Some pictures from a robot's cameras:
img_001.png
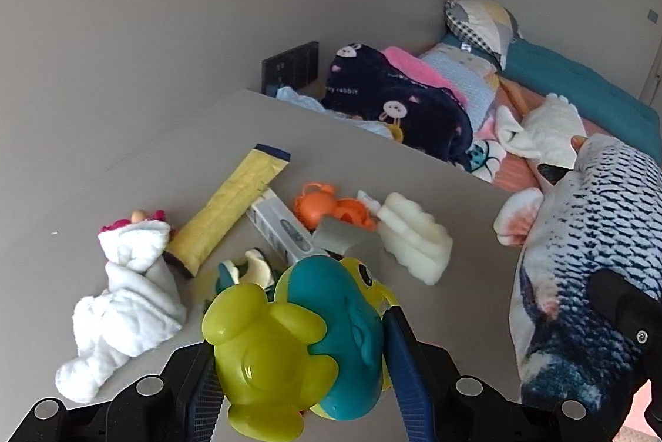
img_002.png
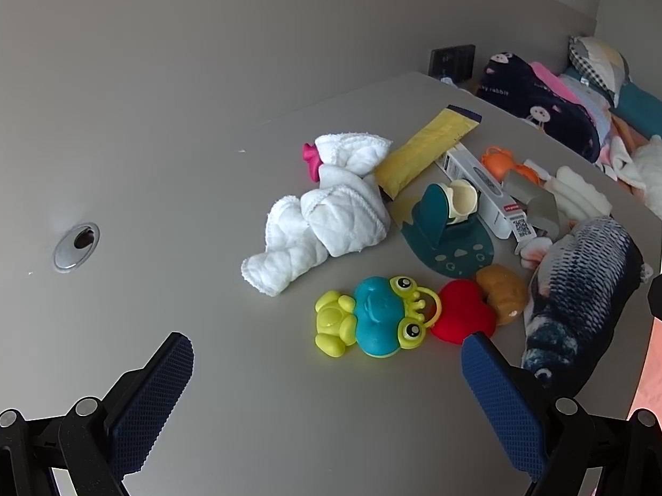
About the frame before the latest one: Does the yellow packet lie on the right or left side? Left
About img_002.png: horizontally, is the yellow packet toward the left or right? Right
